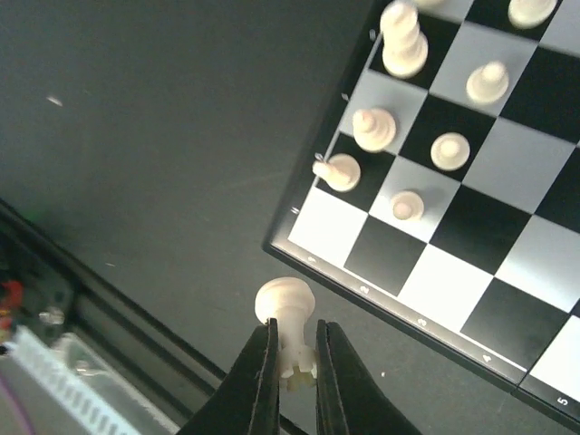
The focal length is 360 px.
(1) Order pixel (417,150) and pixel (221,22) by distance to the camera: which is closest?
Solution: pixel (417,150)
(2) How do pixel (545,26) and pixel (169,304) compare, which is closer to the camera?
Solution: pixel (545,26)
(3) From the camera's point of view, which is nearer: pixel (256,210) or pixel (106,62)?
Solution: pixel (256,210)
(4) How far off is pixel (233,205) from whoever took this picture?
Solution: 227 mm
(5) If you stretched a string from pixel (545,26) straight to pixel (417,150), how long would it be?
Solution: 67 mm
(6) What's the length of the vector from pixel (106,62) to pixel (256,210)?
Solution: 163 mm
